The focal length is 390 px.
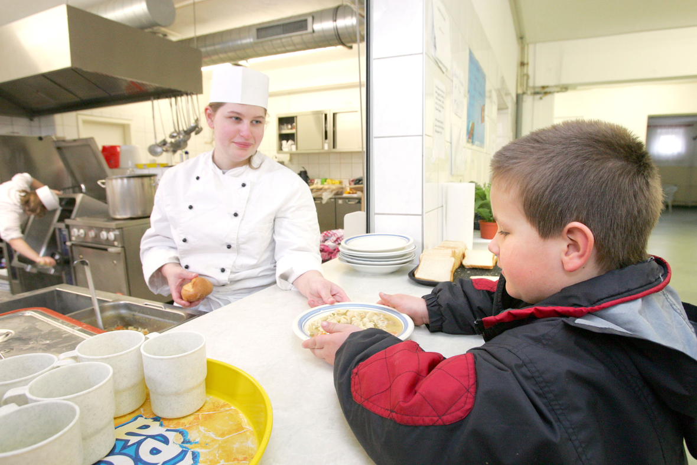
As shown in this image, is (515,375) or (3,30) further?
(3,30)

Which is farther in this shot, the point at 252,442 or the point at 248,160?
the point at 248,160

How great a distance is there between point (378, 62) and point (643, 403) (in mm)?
1499

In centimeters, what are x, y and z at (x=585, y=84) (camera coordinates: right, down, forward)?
(375, -235, 614)

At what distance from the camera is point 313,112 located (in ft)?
20.7

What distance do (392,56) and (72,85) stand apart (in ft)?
9.95

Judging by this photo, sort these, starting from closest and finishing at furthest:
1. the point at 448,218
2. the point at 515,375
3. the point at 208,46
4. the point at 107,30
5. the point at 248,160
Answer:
the point at 515,375
the point at 248,160
the point at 448,218
the point at 107,30
the point at 208,46

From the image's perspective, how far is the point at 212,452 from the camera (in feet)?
1.71

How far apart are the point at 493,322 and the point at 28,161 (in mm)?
4715

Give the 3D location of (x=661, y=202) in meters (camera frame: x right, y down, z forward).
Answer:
(0.49, -0.05, 0.60)

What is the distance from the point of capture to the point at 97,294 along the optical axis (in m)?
1.40

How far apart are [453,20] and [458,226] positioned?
1073 mm

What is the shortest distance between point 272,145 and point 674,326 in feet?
23.1

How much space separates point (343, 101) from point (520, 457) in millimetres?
6531

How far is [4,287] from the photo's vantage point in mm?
3490

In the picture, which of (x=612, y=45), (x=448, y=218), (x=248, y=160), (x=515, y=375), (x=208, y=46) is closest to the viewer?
(x=515, y=375)

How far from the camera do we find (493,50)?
3547 millimetres

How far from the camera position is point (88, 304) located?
1402 millimetres

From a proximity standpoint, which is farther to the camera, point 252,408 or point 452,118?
point 452,118

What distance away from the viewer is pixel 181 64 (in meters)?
3.39

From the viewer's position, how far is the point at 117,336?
0.63 meters

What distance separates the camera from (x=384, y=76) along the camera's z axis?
164 centimetres

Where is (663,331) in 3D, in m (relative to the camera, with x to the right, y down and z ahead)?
(0.43, 0.14, 0.53)
